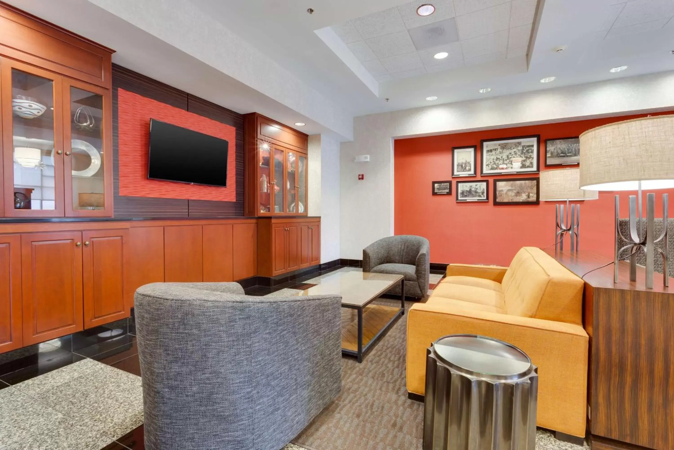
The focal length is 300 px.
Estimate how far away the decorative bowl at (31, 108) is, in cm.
225.8
